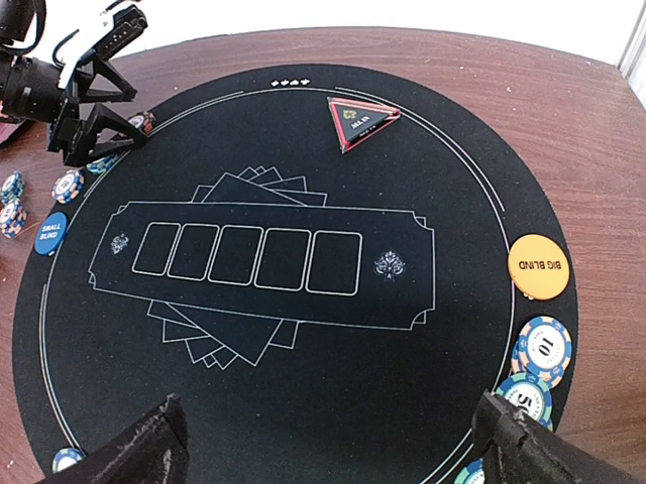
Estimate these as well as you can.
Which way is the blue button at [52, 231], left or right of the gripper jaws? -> left
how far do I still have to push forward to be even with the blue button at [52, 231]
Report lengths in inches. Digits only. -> 7.3
